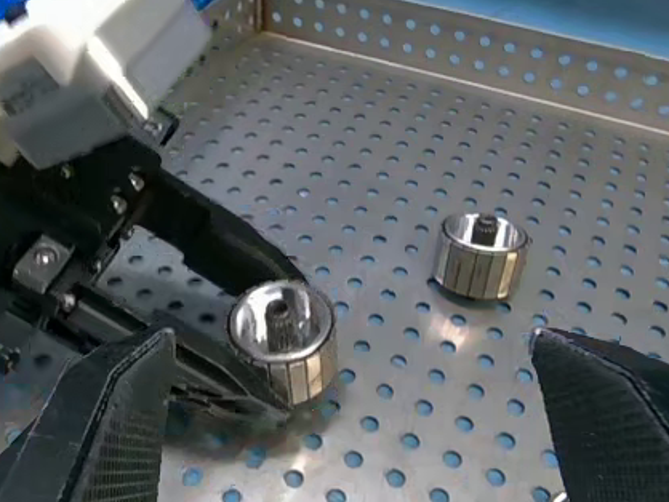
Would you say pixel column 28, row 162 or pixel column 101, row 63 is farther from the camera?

pixel column 28, row 162

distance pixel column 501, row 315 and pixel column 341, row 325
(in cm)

6.7

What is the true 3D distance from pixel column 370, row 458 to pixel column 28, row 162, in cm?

14.4

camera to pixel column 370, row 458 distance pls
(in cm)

21.5

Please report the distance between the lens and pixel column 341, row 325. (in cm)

25.8

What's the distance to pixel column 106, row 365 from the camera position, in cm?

8.0

